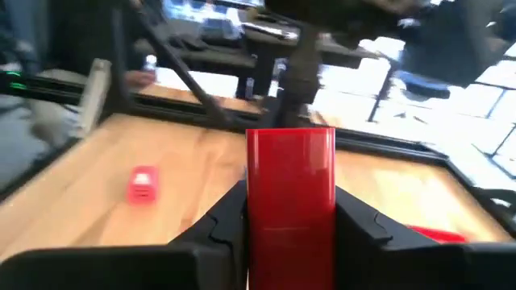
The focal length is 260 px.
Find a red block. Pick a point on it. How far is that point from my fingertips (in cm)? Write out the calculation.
Where the fingertips would meet: at (287, 189), depth ≈ 10.9 cm
Red block: at (291, 153), depth ≈ 7.9 cm
Ahead = object depth − fingertip depth = 7.9 − 10.9 = -3.0 cm
Right of the fingertips ≈ -0.2 cm
Down from the fingertips ≈ -1.6 cm
Distance = √(ahead² + right² + down²) = √((-3.0)² + (-0.2)² + (-1.6)²) = 3.4 cm
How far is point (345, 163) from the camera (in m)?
0.537
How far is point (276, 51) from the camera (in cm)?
82.1
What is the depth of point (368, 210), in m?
0.077
